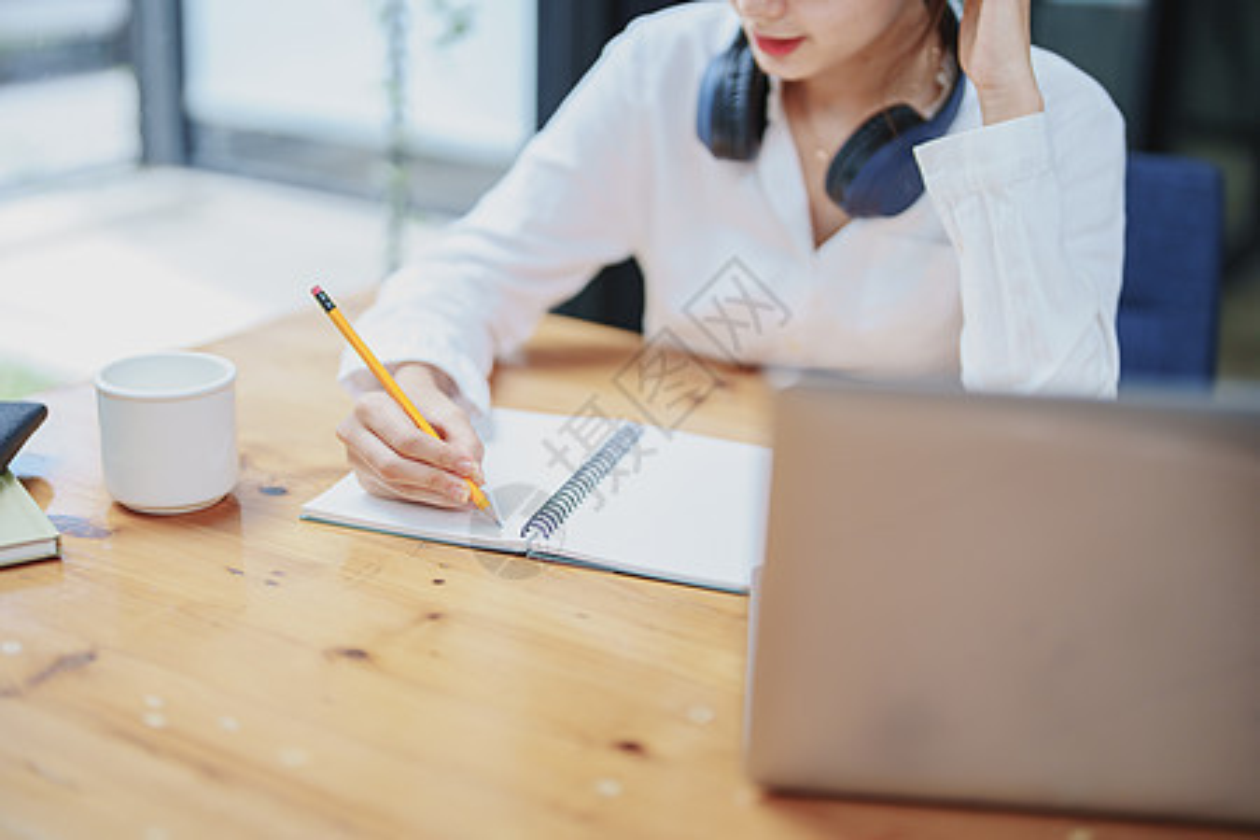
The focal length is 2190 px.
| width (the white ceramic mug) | 0.08 m |
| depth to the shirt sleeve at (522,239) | 1.59 m |
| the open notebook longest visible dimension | 0.27 m |
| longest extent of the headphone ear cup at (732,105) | 0.09 m |
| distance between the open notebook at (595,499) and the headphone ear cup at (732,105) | 0.36 m |
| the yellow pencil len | 0.18 m |
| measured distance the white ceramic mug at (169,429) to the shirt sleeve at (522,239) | 0.41 m |
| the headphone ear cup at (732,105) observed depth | 1.52 m |
